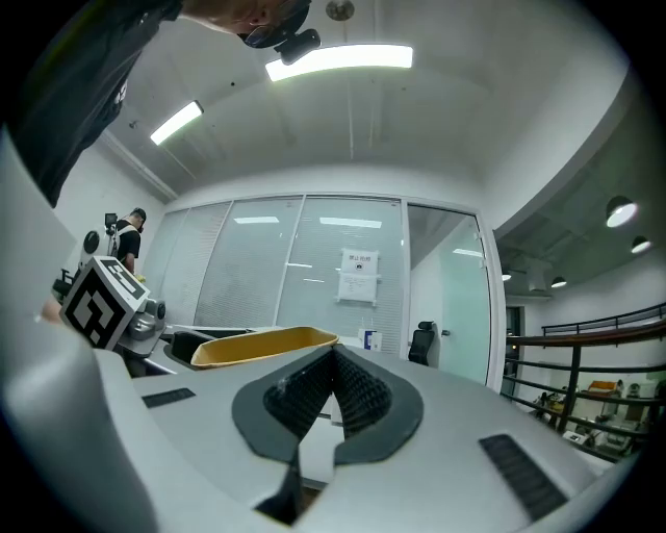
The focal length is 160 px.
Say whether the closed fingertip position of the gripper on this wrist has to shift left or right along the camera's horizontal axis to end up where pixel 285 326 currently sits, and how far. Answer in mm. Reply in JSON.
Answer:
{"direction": "left", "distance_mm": 416}

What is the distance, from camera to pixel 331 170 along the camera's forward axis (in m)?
1.792

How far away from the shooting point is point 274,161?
6.605 ft

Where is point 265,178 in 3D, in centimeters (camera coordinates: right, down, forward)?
(-95.3, -125.6, 192.3)

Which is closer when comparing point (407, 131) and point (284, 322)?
point (284, 322)

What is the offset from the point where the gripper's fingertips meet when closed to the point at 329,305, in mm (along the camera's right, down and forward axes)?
(-35, 255, 1191)

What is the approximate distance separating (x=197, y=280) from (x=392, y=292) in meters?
2.205

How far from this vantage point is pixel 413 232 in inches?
58.95

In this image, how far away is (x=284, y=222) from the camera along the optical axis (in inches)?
64.21

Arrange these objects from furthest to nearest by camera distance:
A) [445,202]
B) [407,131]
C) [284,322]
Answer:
1. [407,131]
2. [445,202]
3. [284,322]

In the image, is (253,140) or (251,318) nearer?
(251,318)

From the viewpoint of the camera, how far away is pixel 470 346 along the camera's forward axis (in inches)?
45.39

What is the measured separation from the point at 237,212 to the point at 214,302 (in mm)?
1149

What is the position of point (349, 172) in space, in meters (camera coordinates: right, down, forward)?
(0.179, -1.174, 1.743)

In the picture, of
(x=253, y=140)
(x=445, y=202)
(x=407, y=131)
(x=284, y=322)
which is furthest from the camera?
(x=253, y=140)

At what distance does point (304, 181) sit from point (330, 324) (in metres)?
1.659

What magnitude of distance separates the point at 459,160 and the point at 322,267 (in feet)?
7.877

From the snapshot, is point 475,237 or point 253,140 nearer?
point 475,237

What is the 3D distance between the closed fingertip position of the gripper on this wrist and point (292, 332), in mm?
162

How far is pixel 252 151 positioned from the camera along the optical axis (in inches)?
86.33

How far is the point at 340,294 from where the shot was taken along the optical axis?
1.307 meters

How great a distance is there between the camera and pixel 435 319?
133.0 centimetres

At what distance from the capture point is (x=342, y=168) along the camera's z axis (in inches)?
70.07

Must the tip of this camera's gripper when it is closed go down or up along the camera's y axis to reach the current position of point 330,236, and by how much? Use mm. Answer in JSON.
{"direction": "up", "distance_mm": 359}

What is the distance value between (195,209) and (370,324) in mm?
3061

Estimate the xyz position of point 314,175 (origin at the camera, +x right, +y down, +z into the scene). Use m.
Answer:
(-0.246, -1.169, 1.801)

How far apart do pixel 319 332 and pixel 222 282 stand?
177.0 cm
